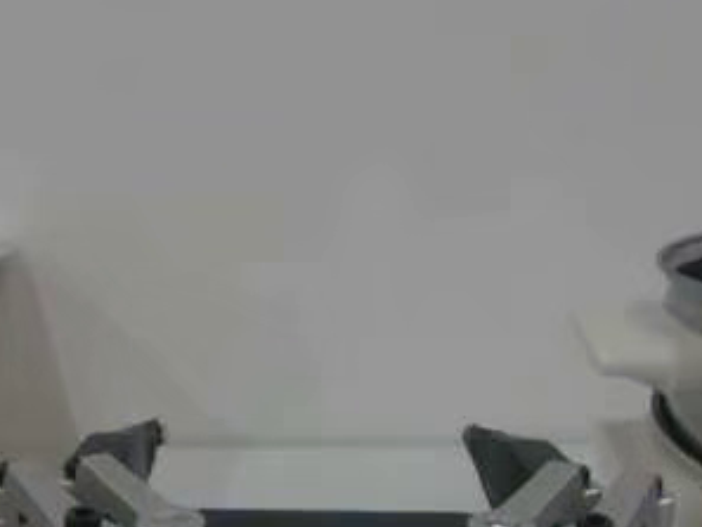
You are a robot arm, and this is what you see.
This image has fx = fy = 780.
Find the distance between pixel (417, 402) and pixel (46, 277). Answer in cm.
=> Approximately 37.0 cm
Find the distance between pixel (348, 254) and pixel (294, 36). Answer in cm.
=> Approximately 19.6 cm
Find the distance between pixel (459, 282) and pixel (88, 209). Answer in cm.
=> Approximately 34.8 cm
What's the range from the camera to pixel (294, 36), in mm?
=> Approximately 672 mm
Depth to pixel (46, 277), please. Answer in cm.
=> Approximately 72.6 cm
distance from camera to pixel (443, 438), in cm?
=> Approximately 71.9 cm
